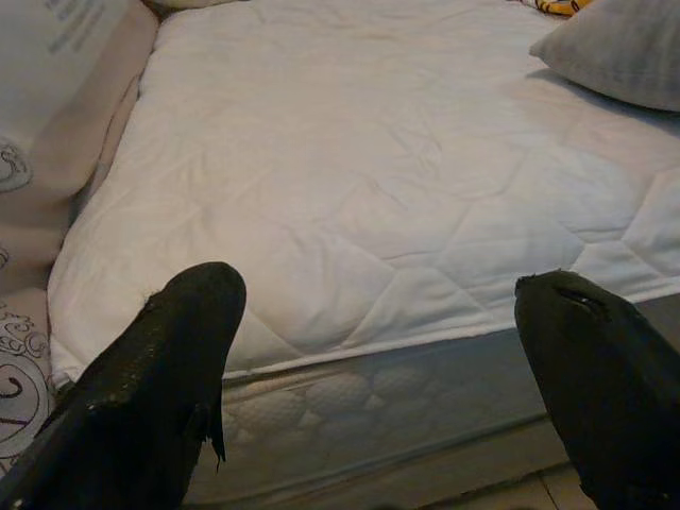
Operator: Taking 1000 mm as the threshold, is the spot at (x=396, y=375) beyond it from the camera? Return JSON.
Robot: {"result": false}
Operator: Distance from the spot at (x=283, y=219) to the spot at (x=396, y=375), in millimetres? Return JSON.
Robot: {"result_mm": 203}
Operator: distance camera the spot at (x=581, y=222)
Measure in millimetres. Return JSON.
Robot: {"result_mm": 429}
